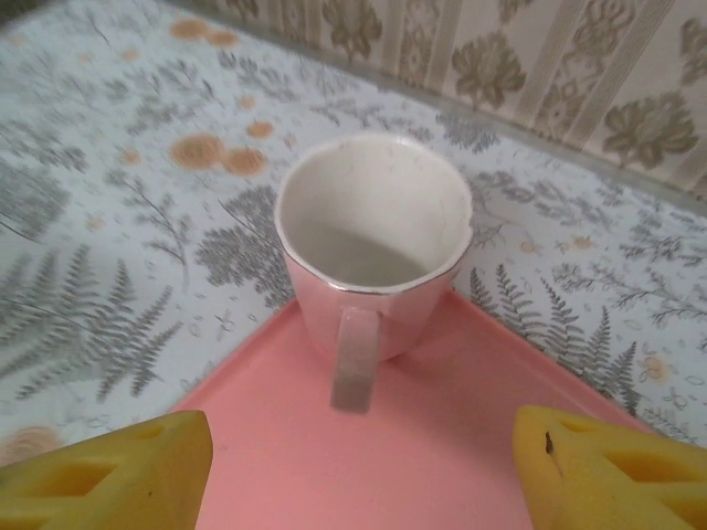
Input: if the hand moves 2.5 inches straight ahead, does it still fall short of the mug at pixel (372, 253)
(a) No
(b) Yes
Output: (b) Yes
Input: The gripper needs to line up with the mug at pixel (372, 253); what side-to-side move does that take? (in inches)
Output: right by 0.3 inches
